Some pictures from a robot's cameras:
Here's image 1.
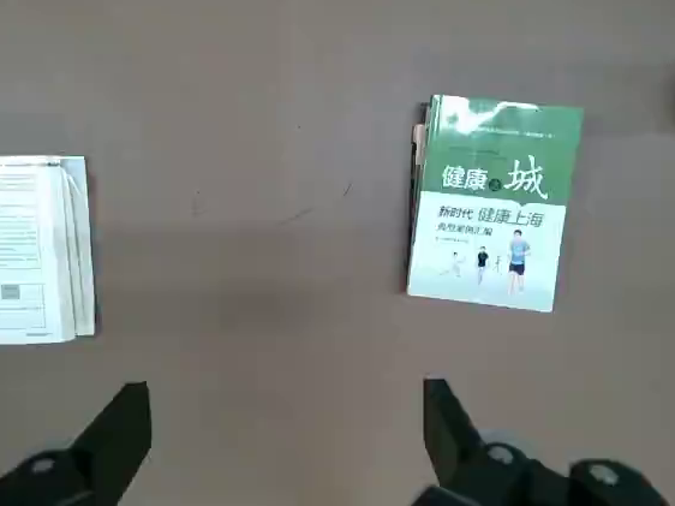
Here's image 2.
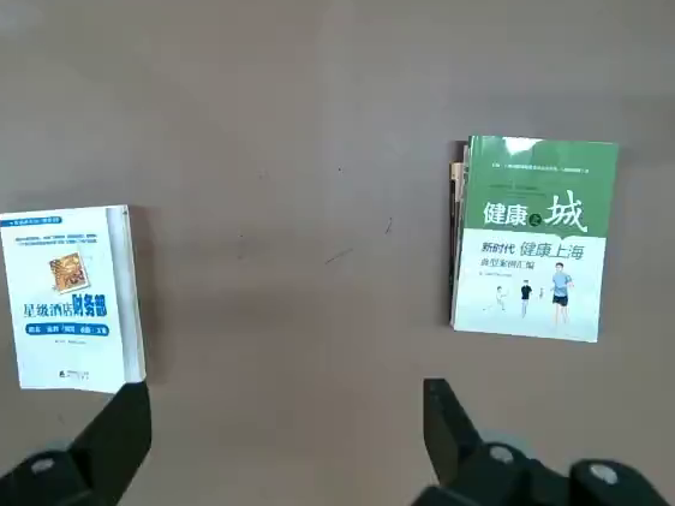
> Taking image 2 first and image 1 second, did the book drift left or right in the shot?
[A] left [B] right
B
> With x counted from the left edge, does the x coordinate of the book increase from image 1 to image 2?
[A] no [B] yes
A
